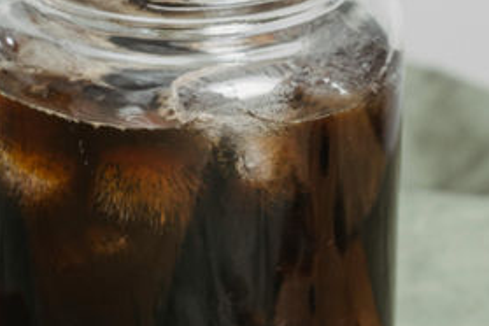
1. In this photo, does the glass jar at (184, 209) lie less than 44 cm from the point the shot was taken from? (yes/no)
no
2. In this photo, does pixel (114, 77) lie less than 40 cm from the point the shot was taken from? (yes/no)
no
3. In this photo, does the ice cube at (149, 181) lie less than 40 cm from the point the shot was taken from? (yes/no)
no
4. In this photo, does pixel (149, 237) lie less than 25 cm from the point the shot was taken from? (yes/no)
no
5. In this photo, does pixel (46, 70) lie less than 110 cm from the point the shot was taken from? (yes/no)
yes
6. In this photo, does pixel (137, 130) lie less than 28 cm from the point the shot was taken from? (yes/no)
no
